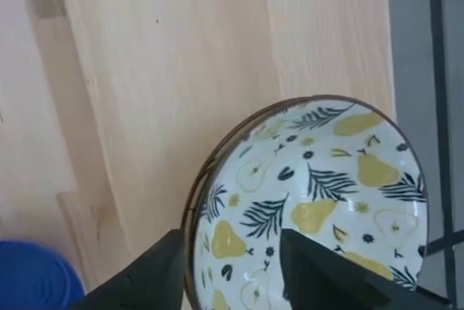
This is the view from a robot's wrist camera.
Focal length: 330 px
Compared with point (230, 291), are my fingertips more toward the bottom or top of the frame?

Top

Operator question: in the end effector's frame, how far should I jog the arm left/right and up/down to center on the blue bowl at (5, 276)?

7.2 in to the left and 4.8 in down

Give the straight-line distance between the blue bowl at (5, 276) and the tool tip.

Roughly 10.3 in

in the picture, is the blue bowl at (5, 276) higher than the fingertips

No

